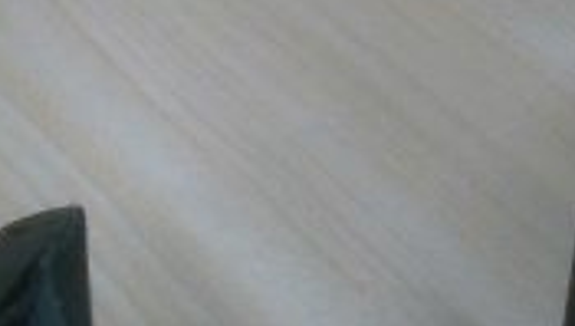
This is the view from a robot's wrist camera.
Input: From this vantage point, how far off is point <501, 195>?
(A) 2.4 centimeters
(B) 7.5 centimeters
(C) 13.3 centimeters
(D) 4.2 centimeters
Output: C
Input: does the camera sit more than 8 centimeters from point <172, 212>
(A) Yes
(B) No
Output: A
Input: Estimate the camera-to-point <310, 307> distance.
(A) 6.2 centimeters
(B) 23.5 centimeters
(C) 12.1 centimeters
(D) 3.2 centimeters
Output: C
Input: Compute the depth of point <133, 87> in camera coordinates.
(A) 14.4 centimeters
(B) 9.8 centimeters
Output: A
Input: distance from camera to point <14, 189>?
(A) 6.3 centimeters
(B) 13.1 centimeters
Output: B
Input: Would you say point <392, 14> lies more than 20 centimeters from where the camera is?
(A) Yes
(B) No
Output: B
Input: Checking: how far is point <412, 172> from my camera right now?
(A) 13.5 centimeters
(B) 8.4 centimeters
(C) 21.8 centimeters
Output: A
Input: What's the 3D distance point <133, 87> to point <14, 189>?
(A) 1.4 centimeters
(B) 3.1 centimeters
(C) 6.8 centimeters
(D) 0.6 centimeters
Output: B
